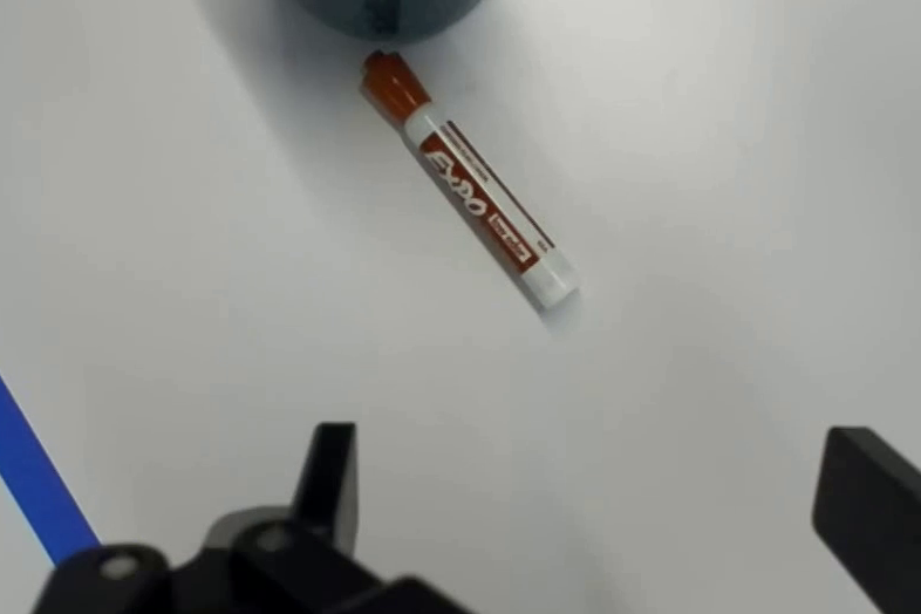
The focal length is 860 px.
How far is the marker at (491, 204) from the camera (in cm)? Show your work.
Real size ≈ 12.2 cm
Edge pixels: (371, 55), (565, 296)
Apparent size = √((565 - 371)² + (296 - 55)²) = 309 px
Distance from the camera = focal length × real size / apparent size = 860 × 12.2 / 309 = 34.0 cm
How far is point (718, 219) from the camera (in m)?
0.338
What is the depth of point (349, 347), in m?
0.354
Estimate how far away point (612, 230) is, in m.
0.341
